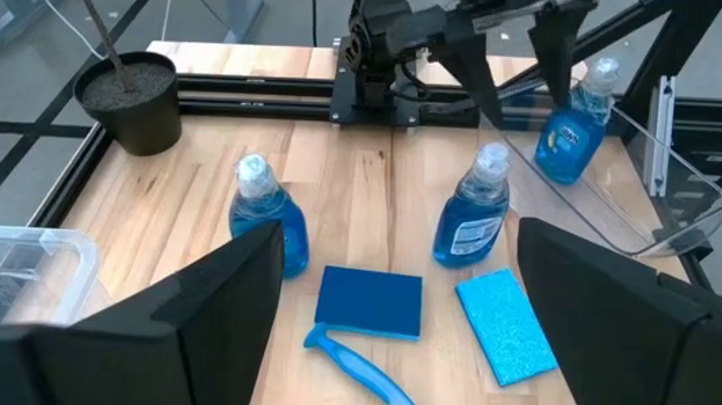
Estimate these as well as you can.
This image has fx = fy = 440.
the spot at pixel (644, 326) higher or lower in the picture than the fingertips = Lower
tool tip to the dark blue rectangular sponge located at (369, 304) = 354 millimetres
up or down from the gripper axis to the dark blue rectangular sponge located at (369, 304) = Down
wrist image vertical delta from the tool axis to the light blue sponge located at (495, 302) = 227 millimetres down
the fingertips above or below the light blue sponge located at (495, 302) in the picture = Above
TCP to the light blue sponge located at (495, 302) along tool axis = 273 millimetres
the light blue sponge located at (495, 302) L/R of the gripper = Right
